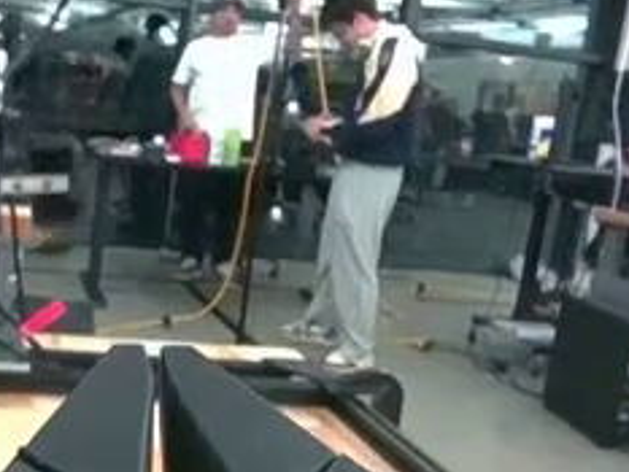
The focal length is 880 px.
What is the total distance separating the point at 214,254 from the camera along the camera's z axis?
402.0 centimetres

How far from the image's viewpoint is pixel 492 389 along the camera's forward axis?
145.73 inches

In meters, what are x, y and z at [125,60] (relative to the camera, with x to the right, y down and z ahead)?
(-0.959, -0.898, 4.390)

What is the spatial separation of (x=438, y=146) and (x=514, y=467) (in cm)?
252.6

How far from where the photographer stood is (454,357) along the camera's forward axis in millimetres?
4125

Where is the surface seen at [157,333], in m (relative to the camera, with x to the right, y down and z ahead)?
(-0.599, 0.372, 3.317)

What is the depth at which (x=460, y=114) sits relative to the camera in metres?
5.135

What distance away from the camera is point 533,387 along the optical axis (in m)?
3.808

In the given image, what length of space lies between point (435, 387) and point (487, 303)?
57.69 inches

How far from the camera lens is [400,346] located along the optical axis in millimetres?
4124

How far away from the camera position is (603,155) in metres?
3.929

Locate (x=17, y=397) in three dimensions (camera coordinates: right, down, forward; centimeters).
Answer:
(-24.8, 13.8, 70.6)

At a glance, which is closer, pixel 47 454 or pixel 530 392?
pixel 47 454

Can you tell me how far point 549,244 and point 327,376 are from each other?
140.55 inches

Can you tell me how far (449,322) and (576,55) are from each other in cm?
172.3

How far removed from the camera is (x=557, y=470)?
295.3 cm

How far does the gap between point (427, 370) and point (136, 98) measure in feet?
6.347

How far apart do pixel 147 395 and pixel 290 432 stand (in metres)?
0.016

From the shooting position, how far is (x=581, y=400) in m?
3.411
